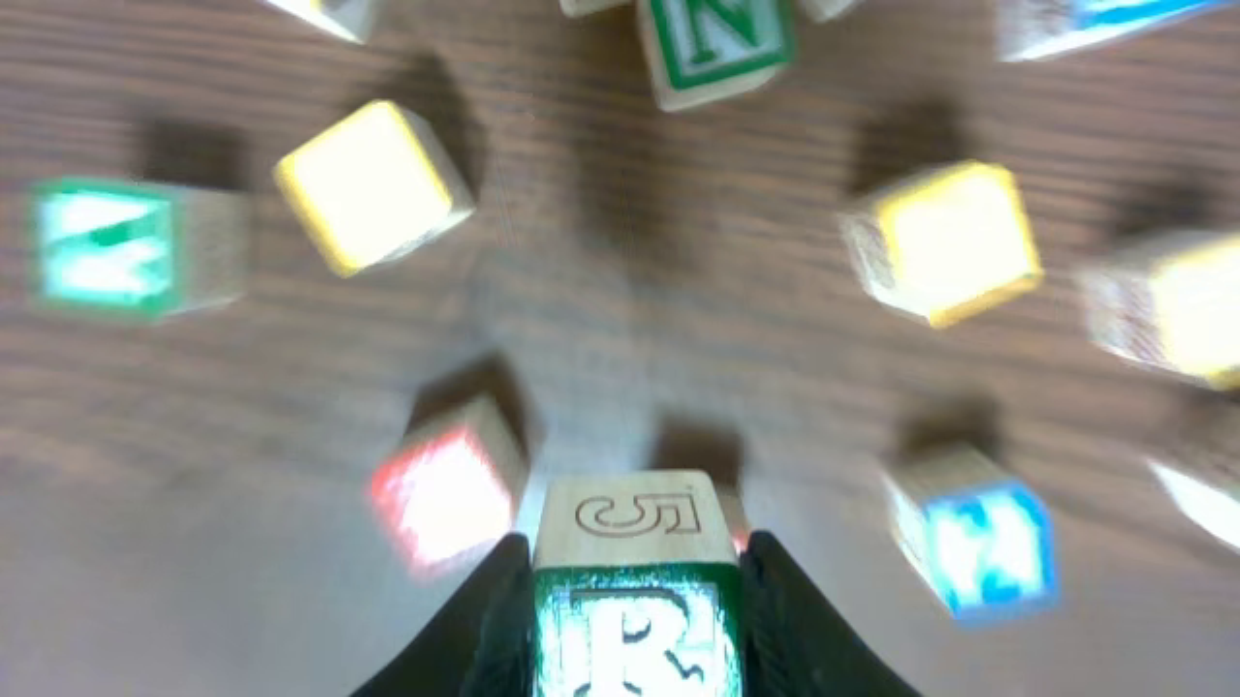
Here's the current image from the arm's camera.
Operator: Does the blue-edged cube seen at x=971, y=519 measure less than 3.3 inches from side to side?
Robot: Yes
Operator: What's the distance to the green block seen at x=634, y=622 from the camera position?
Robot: 3 inches
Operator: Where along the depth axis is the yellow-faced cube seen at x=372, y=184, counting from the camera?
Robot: 6 inches
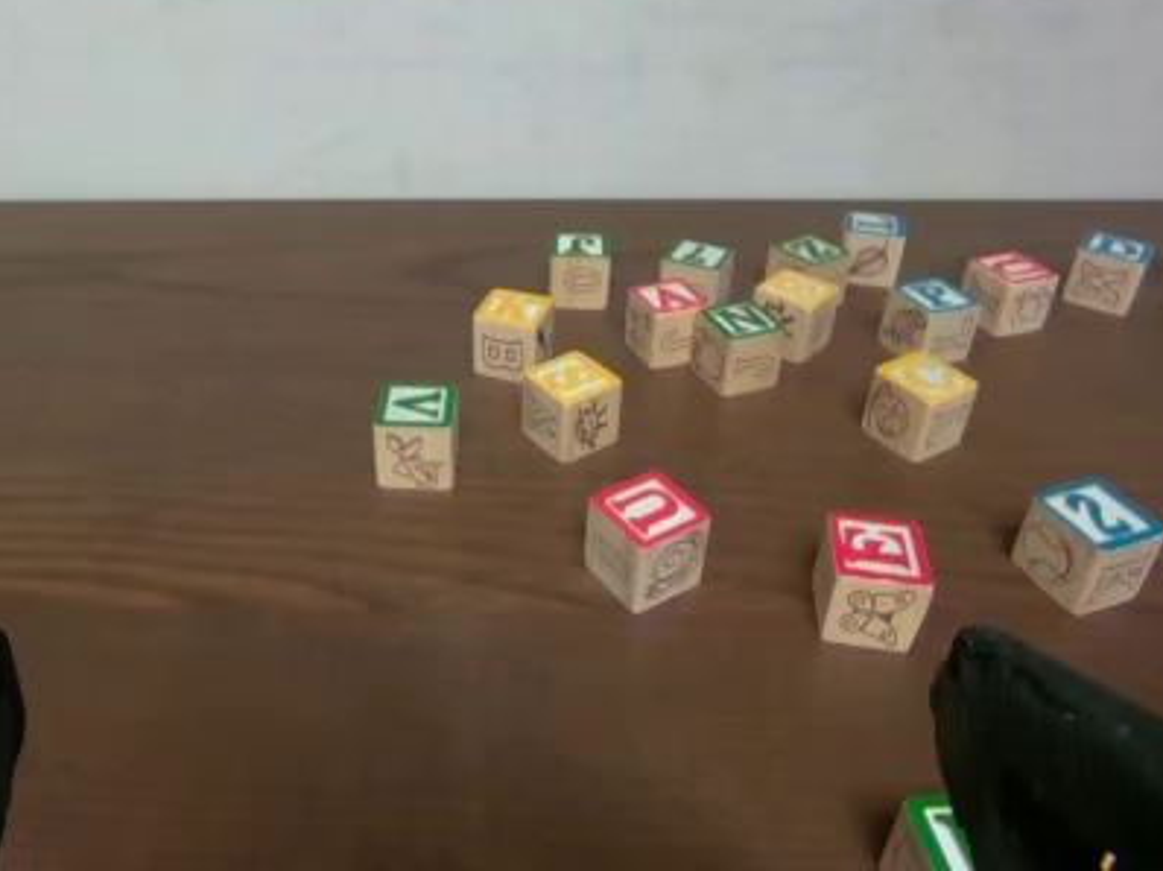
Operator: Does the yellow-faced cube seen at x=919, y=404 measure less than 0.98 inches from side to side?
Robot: No
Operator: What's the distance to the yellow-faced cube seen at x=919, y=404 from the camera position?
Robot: 15 inches
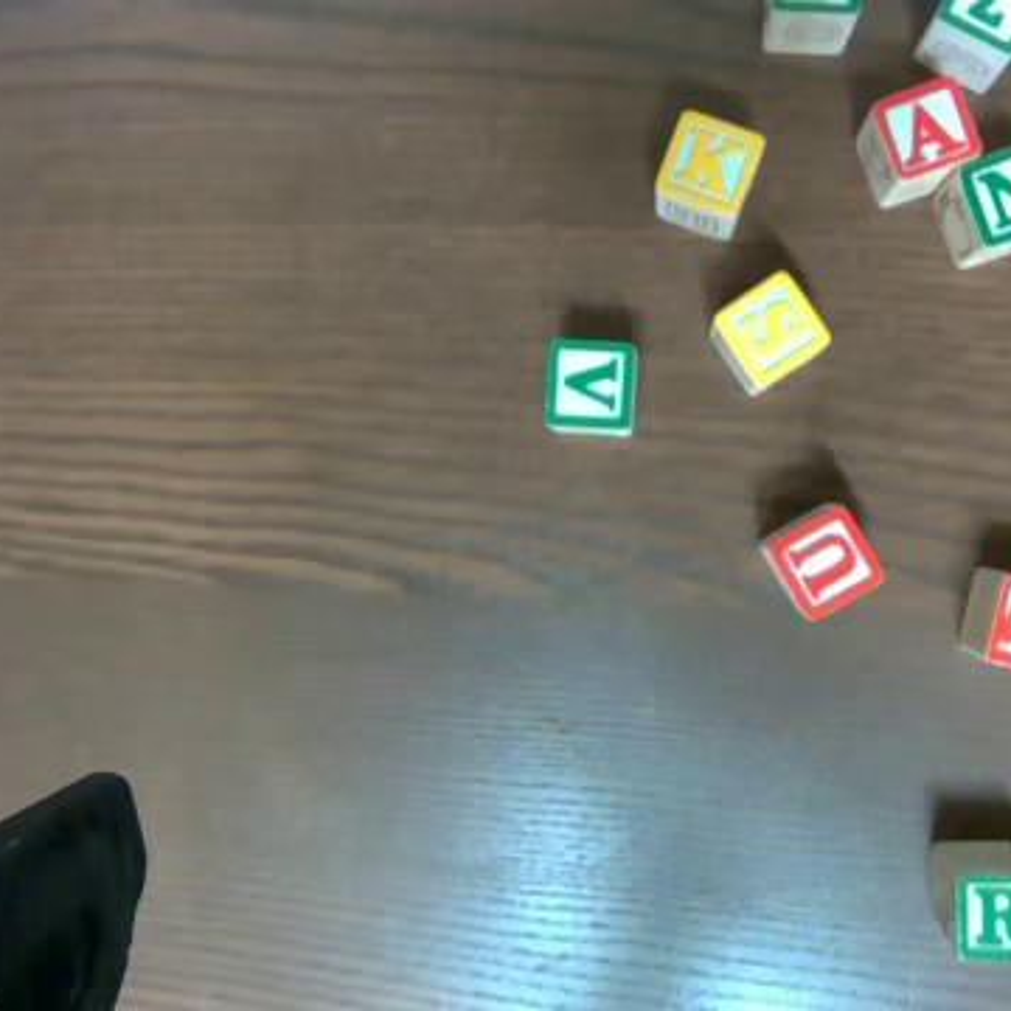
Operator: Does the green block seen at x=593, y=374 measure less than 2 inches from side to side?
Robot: Yes
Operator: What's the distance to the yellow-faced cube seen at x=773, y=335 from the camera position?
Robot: 12 inches
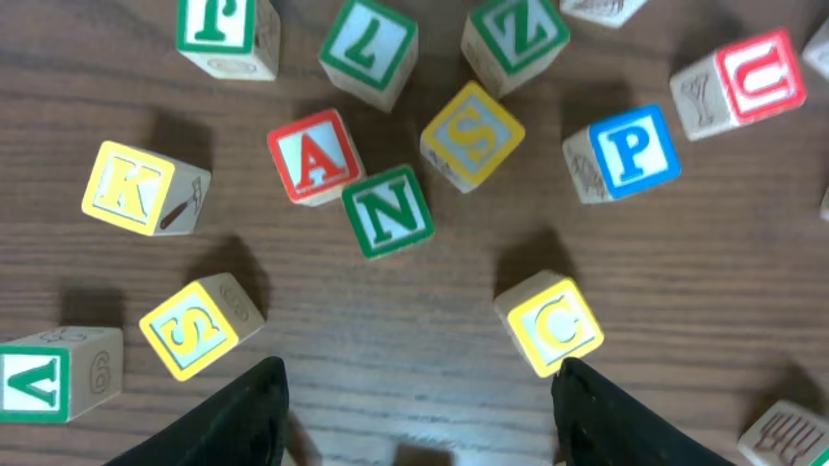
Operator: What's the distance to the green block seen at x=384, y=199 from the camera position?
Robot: 6 inches
